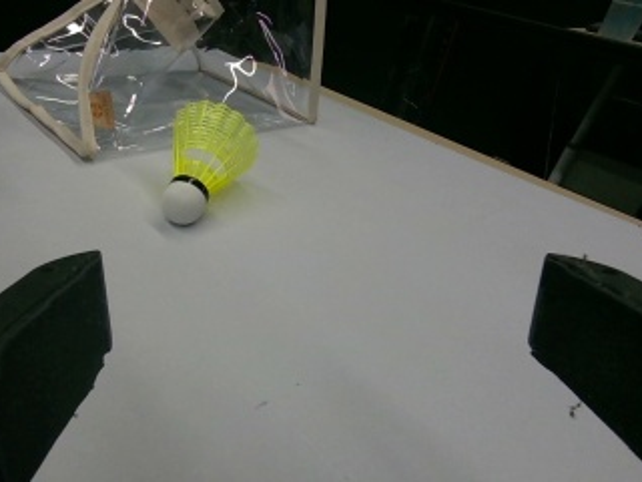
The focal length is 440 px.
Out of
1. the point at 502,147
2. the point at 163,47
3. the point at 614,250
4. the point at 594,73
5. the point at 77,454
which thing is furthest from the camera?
the point at 502,147

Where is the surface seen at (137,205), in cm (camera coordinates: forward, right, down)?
(27.6, -12.0, -2.3)

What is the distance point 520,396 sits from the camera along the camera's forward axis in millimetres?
213

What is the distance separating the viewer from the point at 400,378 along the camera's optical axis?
20.5cm

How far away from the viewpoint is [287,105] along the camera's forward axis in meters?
0.48

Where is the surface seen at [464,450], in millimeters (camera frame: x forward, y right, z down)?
(182, 58, 85)

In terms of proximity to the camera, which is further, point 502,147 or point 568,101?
point 502,147

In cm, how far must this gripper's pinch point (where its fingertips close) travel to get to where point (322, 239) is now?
17.6

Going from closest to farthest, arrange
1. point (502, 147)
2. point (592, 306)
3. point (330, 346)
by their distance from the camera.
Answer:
1. point (592, 306)
2. point (330, 346)
3. point (502, 147)

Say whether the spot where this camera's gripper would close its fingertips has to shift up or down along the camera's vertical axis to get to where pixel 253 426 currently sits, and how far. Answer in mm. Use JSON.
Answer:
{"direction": "down", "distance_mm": 66}

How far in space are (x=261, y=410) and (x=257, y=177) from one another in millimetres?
208

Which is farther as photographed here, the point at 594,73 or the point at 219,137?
the point at 594,73

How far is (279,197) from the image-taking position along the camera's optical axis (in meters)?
0.32

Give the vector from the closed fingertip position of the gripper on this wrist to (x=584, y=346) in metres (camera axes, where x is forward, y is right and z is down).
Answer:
(-0.028, 0.050, 0.013)

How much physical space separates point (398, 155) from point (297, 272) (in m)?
0.23

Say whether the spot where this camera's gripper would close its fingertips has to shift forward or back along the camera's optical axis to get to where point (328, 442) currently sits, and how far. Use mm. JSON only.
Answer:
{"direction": "forward", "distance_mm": 57}

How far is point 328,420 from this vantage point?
17.8 centimetres

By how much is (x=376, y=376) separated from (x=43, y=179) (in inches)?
9.72

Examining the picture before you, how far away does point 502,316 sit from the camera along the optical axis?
0.856 ft

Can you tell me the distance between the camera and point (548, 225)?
37.6 cm

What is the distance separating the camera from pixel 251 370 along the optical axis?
18.9 centimetres

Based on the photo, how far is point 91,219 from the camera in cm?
25.3

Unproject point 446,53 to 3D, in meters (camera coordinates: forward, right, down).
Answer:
(1.708, 0.475, -0.718)

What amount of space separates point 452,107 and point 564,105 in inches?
15.01

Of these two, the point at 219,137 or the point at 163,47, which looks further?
the point at 163,47

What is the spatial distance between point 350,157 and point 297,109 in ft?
0.36

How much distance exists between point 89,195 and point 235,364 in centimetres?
16.5
